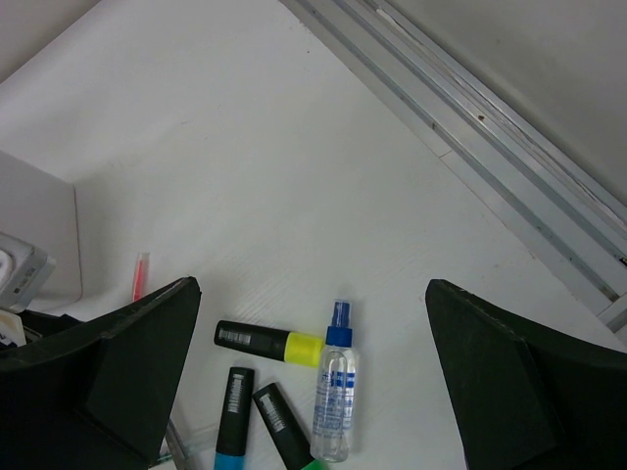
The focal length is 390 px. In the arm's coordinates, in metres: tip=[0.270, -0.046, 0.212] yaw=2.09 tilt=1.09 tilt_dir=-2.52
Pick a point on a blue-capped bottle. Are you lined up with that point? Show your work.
Blue-capped bottle: at (335, 392)
Where the gripper would land if lowered straight down: (358, 308)
Offset right in the picture ≈ -0.019 m
Offset up in the picture ≈ -0.069 m
Picture right, in the arm's axes = (cos(yaw), sin(yaw)) = (cos(2.09), sin(2.09)) = (-0.496, 0.868)
Picture up, in the arm's axes = (-sin(yaw), cos(yaw)) = (-0.868, -0.496)
Move = offset right × picture right + offset up × picture up = -0.019 × (-0.496, 0.868) + (-0.069) × (-0.868, -0.496) = (0.069, 0.018) m
Target = tip + move = (0.270, -0.046) + (0.069, 0.018) = (0.339, -0.028) m
Length of the move = √(0.069² + 0.018²) = 0.071 m
Lined up (within 0.02 m)? 0.071 ≥ 0.02, so no
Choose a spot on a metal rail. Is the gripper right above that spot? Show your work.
Metal rail: at (490, 147)
Where the gripper would land if lowered straight down: (358, 308)
Offset right in the picture ≈ 0.131 m
Offset up in the picture ≈ 0.153 m
Picture right, in the arm's axes = (cos(yaw), sin(yaw)) = (cos(2.09), sin(2.09)) = (-0.496, 0.868)
Picture up, in the arm's axes = (-sin(yaw), cos(yaw)) = (-0.868, -0.496)
Move = offset right × picture right + offset up × picture up = 0.131 × (-0.496, 0.868) + 0.153 × (-0.868, -0.496) = (-0.198, 0.038) m
Target = tip + move = (0.270, -0.046) + (-0.198, 0.038) = (0.072, -0.008) m
Length of the move = √((-0.198)² + 0.038²) = 0.202 m
Lined up (within 0.02 m)? 0.202 ≥ 0.02, so no
